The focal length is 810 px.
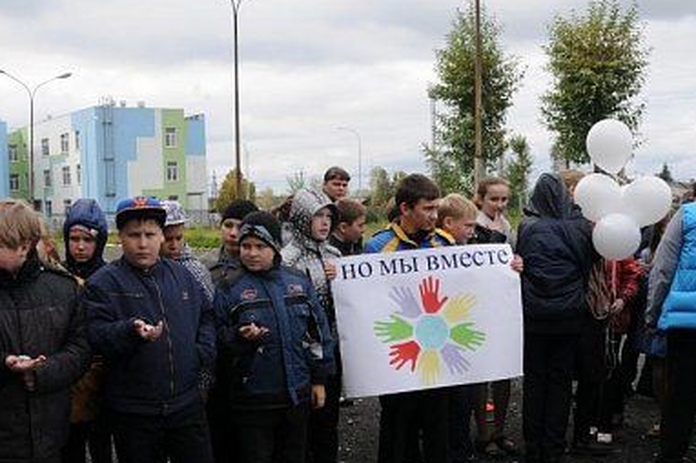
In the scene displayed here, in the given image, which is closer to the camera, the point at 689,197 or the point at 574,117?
the point at 689,197

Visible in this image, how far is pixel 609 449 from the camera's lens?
604cm

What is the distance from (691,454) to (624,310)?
1.23 m

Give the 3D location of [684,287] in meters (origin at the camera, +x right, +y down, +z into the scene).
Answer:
(2.10, 0.35, 5.11)

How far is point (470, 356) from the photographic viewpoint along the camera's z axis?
5139mm

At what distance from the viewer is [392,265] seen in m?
5.06

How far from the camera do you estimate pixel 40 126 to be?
7860cm

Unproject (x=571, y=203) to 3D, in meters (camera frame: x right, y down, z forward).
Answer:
(1.59, -0.20, 5.82)

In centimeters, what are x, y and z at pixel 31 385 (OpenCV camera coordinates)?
(-139, 68, 348)

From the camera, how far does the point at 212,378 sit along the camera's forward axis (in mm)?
4196

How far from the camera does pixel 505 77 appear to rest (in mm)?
24904

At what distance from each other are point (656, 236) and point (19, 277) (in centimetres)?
533

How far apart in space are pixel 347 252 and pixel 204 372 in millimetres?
1695

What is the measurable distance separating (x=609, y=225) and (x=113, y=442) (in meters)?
3.46

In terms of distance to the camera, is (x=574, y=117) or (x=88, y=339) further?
(x=574, y=117)

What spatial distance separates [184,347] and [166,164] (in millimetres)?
68928

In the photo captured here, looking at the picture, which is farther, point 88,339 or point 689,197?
point 689,197

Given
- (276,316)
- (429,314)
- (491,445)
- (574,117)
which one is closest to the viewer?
(276,316)

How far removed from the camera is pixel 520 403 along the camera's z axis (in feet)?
24.9

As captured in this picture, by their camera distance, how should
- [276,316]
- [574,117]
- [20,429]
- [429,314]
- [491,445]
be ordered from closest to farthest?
1. [20,429]
2. [276,316]
3. [429,314]
4. [491,445]
5. [574,117]

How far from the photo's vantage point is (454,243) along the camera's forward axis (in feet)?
17.5

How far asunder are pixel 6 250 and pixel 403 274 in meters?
2.44

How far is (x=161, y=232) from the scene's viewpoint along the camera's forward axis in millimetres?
4034
